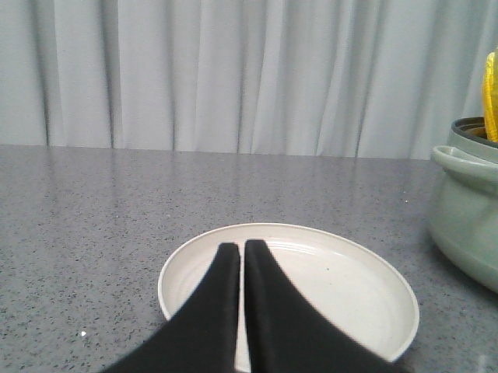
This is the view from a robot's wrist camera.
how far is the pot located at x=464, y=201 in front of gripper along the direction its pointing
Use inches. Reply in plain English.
The gripper's remaining advance to be level with the pot located at x=464, y=201 is 7.8 inches.
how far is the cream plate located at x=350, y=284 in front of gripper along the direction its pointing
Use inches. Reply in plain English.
The gripper's remaining advance to be level with the cream plate located at x=350, y=284 is 6.6 inches.
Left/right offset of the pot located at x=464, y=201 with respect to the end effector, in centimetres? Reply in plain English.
To line the gripper up with the pot located at x=464, y=201, it needs to move 19.7 centimetres to the right.
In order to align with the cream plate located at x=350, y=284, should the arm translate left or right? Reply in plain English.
To bring the tool in line with the cream plate located at x=350, y=284, nudge it right.
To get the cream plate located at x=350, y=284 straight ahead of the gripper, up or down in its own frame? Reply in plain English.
In the tool frame, the vertical direction toward the cream plate located at x=350, y=284 is down.
